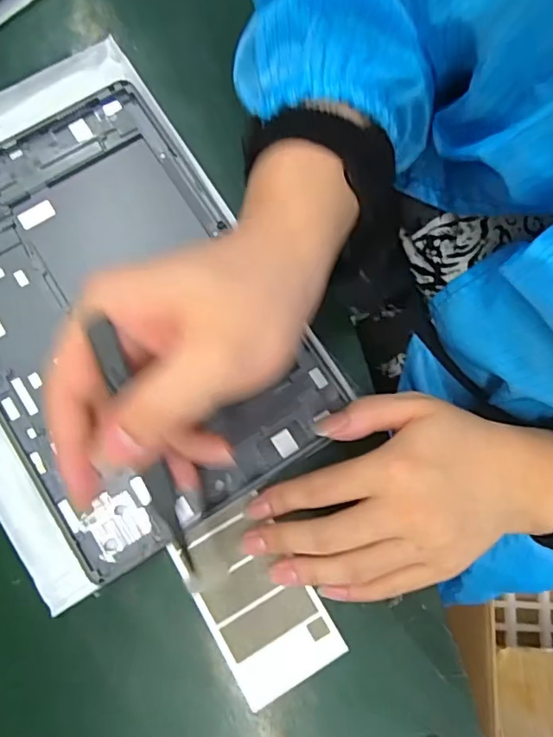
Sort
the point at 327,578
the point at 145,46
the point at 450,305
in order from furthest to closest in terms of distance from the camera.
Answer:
1. the point at 145,46
2. the point at 450,305
3. the point at 327,578

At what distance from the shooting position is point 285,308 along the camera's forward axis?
0.205 m

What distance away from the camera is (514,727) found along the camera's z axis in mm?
653

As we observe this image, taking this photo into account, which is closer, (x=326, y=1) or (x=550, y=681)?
(x=326, y=1)

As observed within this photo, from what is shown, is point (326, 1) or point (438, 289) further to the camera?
point (438, 289)

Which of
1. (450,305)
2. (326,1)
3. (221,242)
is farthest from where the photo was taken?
(450,305)

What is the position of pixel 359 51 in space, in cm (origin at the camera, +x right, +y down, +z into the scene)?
(3.6, -13.8, 24.9)

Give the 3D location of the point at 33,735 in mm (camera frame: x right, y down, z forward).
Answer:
(-130, 197, 269)

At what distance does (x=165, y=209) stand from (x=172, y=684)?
0.875 ft

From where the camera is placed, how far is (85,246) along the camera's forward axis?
12.57 inches

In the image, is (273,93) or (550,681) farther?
(550,681)

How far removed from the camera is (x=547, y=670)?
697mm

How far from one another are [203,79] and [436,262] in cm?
19.5

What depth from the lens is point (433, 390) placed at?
38.9 centimetres

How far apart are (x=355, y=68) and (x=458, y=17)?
0.056m

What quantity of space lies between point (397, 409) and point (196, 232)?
0.155 m

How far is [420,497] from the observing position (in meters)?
0.255

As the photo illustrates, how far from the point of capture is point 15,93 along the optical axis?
344 mm

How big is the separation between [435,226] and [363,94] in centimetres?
9.1

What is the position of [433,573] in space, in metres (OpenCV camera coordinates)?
(0.079, 0.104, 0.265)

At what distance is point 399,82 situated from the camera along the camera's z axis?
0.250m

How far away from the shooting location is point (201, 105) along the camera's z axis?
1.163ft

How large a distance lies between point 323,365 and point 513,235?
4.51 inches
